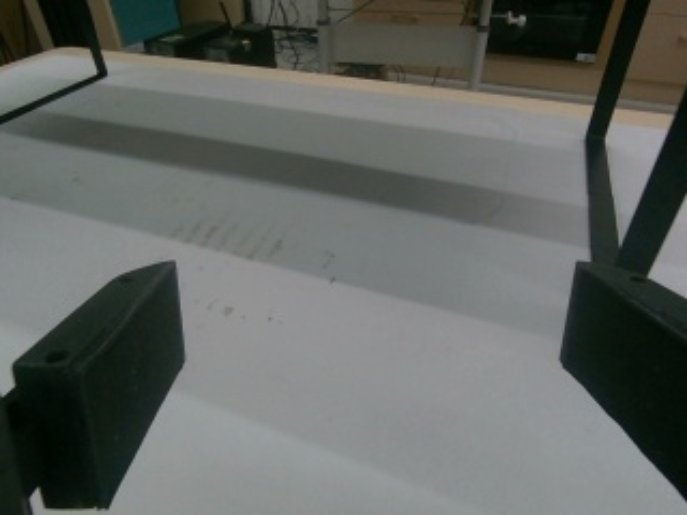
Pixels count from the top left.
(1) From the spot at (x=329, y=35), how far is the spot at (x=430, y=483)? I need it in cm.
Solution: 191.0 cm
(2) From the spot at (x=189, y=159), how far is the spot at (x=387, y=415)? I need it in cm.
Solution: 24.0 cm
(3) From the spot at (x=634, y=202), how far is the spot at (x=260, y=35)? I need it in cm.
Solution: 190.5 cm
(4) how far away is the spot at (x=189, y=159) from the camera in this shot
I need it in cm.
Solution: 32.9 cm
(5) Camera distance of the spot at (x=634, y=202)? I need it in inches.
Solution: 11.2 in
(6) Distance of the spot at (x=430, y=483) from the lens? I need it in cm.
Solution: 14.8 cm
